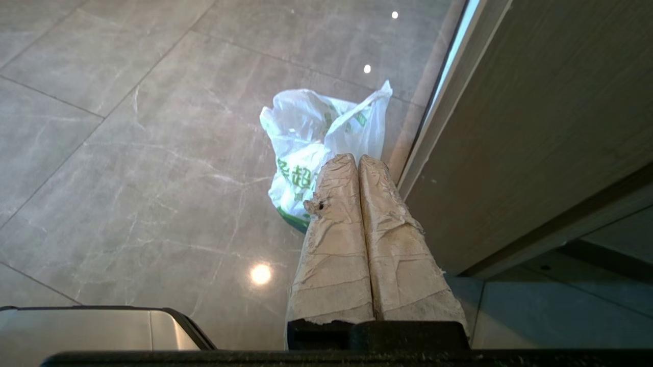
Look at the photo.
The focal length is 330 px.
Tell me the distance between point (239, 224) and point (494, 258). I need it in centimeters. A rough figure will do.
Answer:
Best guess: 56 centimeters.
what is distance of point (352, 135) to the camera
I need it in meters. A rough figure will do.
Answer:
Roughly 0.59 meters from the viewpoint.
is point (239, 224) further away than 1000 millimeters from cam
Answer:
Nope
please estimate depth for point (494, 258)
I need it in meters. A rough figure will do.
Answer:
Point (494, 258) sits about 0.64 meters away.
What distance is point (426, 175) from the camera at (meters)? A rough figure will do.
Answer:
Estimated at 0.46 meters.
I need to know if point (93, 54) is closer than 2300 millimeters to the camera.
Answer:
Yep
